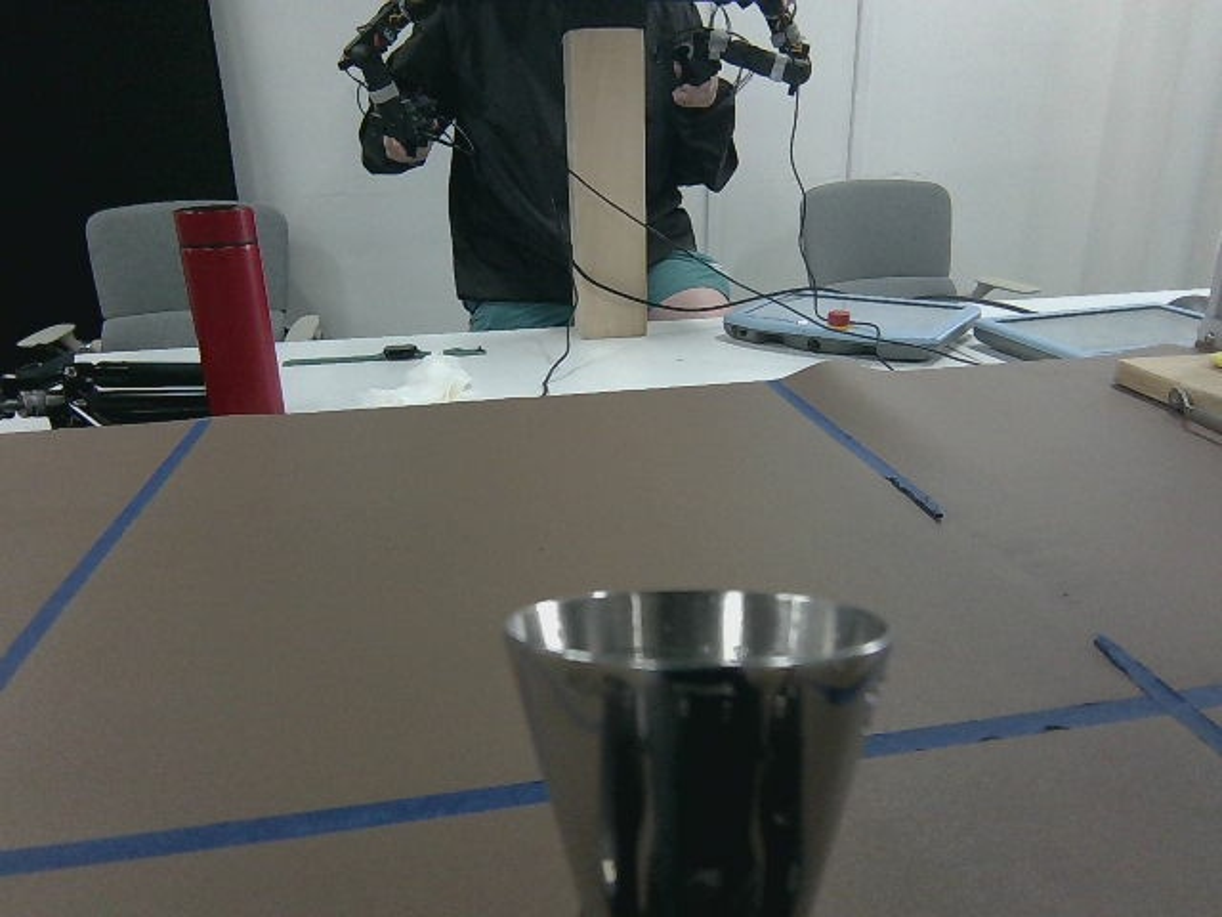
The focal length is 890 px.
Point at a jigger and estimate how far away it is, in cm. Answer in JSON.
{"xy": [655, 765], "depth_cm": 17.4}
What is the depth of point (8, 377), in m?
0.740
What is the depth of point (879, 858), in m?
0.241
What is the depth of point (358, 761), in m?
0.282
